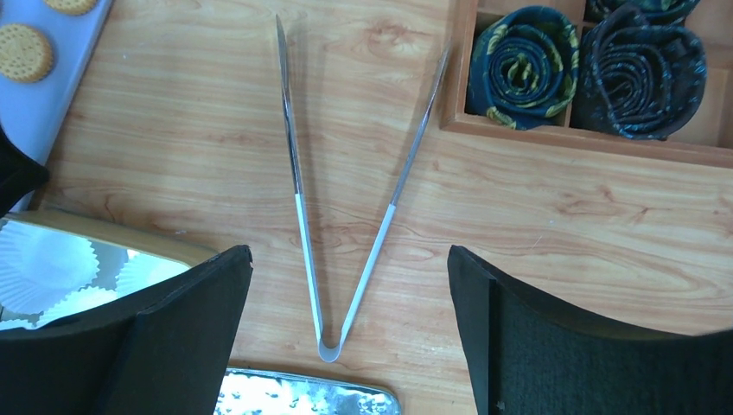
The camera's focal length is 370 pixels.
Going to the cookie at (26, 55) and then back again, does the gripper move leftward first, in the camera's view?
yes
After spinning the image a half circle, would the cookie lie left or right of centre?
right
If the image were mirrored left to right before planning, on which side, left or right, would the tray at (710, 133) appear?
left
